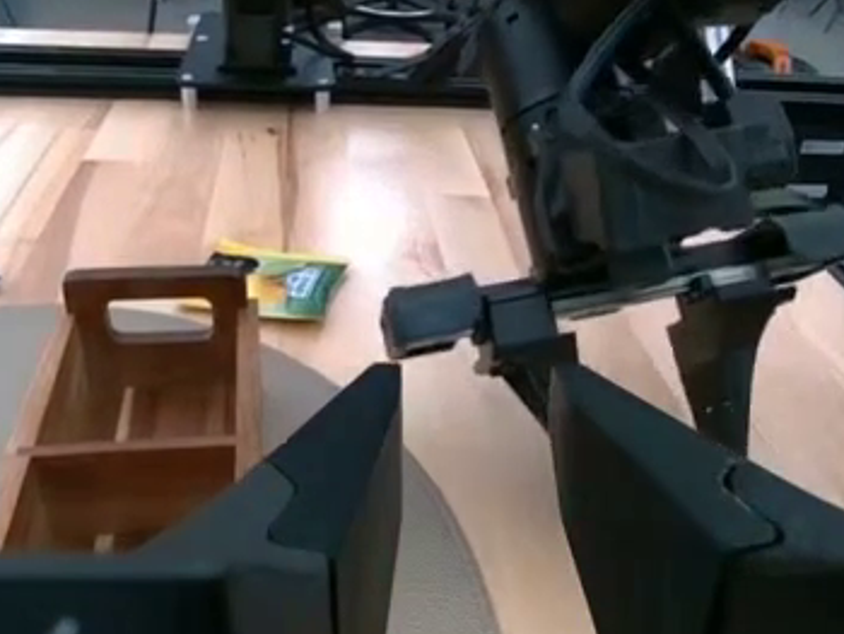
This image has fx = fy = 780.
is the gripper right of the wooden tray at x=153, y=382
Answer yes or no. yes
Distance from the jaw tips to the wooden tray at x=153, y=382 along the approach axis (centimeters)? 19.3 cm
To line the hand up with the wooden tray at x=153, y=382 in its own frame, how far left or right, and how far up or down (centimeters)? 11.8 cm to the left, then 10.1 cm down
